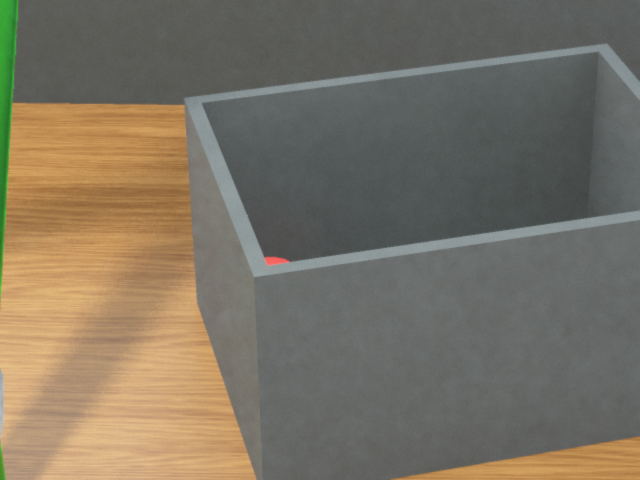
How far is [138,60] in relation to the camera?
7.386ft

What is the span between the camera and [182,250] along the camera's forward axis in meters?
1.853

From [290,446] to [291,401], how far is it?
45 mm

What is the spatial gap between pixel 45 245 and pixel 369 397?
0.500 metres

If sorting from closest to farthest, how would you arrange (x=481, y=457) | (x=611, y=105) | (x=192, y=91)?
(x=481, y=457) → (x=611, y=105) → (x=192, y=91)

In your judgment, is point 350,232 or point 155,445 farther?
point 350,232

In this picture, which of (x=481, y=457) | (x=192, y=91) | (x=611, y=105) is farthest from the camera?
(x=192, y=91)

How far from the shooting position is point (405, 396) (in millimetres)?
1505

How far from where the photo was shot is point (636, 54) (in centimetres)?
220.9

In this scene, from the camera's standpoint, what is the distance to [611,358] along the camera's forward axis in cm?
153.6

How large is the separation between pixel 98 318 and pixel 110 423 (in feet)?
0.535

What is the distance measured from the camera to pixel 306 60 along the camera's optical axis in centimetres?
223.8

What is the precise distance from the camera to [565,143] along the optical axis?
1764mm

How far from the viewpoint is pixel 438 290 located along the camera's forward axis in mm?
1457

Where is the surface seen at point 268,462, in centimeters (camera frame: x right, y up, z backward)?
(-4.2, -18.0, -150.6)

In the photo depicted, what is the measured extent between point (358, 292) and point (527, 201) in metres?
0.395

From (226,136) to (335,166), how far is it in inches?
4.36

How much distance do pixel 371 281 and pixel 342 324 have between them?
43mm

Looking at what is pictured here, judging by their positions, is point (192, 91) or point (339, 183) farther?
point (192, 91)

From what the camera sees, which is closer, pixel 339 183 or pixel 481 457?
pixel 481 457

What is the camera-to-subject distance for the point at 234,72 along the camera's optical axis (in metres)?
2.252

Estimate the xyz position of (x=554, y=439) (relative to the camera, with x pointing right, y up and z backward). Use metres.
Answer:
(0.198, -0.168, -1.568)

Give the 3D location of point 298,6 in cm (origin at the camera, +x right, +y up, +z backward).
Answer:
(-2.5, 27.6, -220.1)
